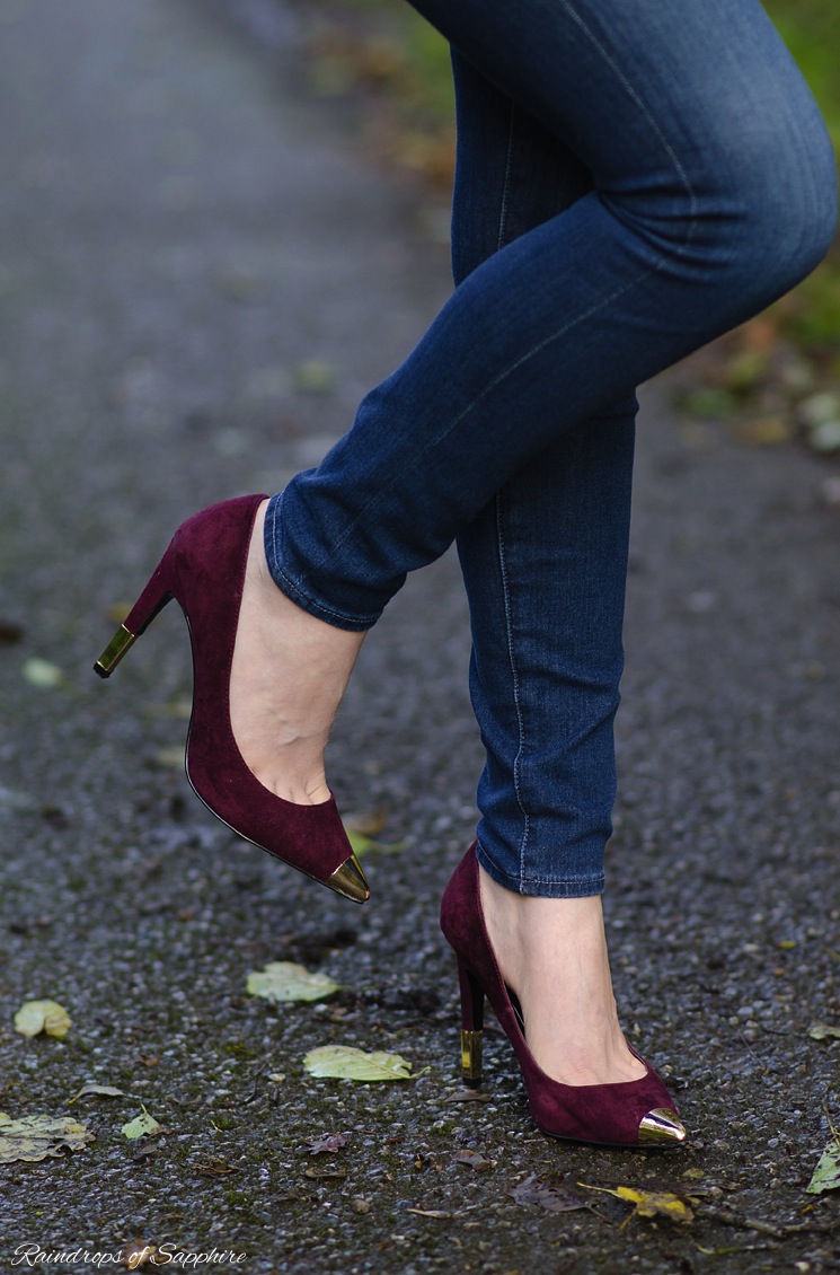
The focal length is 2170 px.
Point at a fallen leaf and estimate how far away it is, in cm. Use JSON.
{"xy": [355, 1063], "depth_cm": 126.4}
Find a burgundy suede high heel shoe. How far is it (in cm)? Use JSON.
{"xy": [212, 733], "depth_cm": 120.7}
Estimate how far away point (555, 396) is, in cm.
106.4
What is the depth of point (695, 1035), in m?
1.291
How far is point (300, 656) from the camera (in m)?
1.167
